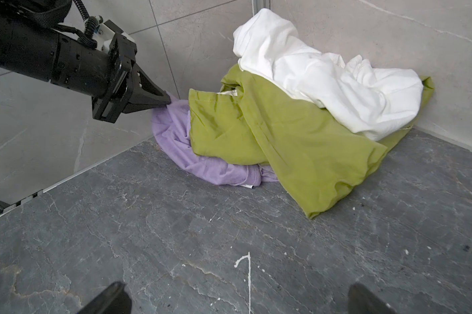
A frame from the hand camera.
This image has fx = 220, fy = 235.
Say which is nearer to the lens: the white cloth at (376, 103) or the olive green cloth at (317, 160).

the olive green cloth

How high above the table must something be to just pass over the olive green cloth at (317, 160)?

0.13 m

